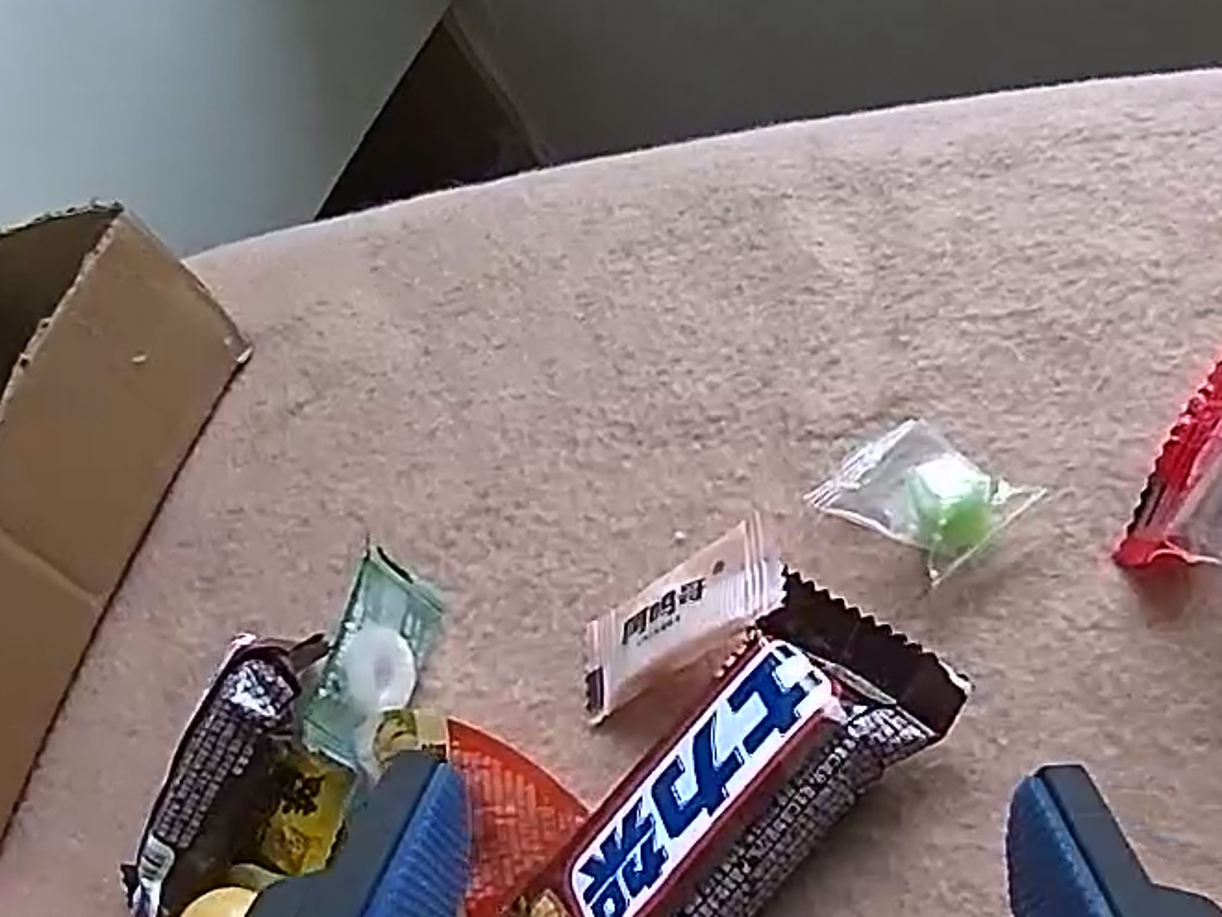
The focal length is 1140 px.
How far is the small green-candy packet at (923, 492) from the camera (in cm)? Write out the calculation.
True span ≈ 2.0 cm
Edges: (892, 542), (955, 444)
Span in pixels = √((955 - 892)² + (542 - 444)²) = 117 px
Depth = focal length · true span / span in pixels = 1140 · 2.0 / 117 = 19.5 cm
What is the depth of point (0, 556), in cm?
25.8
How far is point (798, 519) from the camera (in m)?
0.212
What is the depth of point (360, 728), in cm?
20.0
